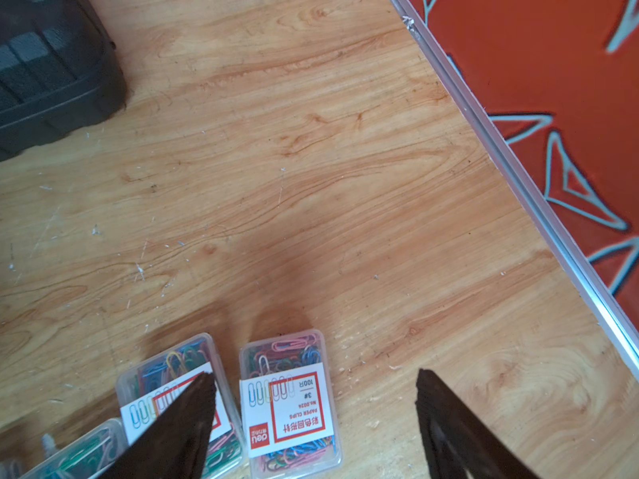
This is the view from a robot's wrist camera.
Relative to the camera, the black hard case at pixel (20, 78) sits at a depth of 0.156m.
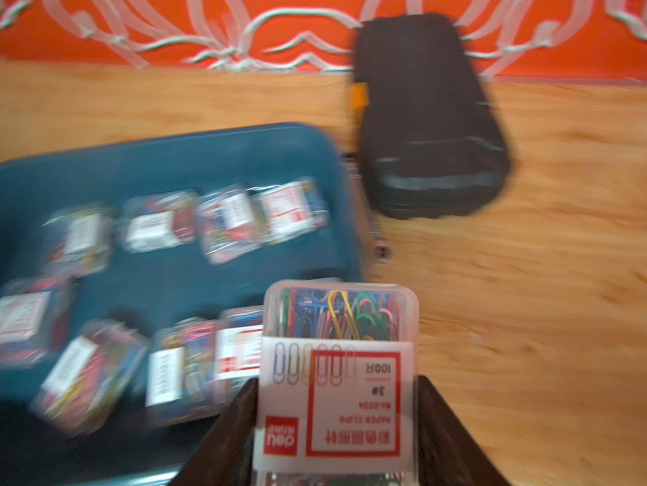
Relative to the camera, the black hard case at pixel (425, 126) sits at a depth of 0.260m.
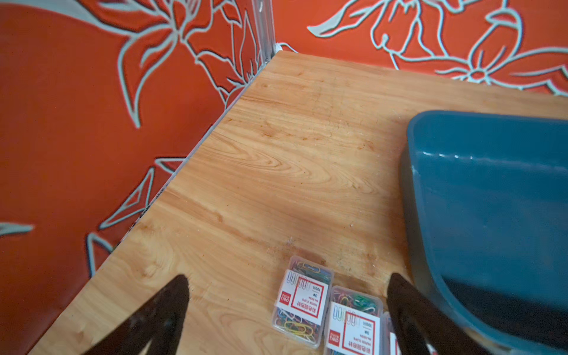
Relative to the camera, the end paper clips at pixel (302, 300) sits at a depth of 0.205m.
